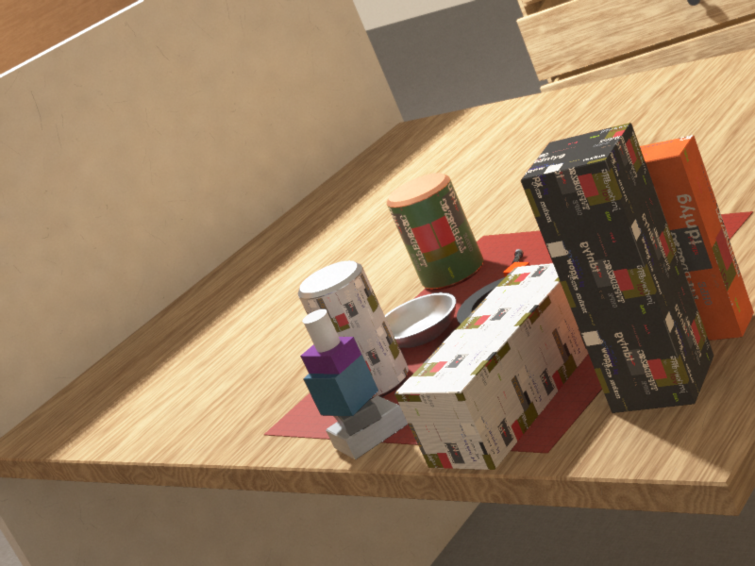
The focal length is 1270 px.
| depth to pixel (x=312, y=292) | 1.17 metres |
| camera distance the can seen at (x=435, y=231) minus the block seen at (x=369, y=433) | 0.24 metres |
| sensor-to-pixel (x=443, y=323) distance | 1.25 metres |
| distance between the can seen at (x=435, y=231) and pixel (x=487, y=447) | 0.40 metres |
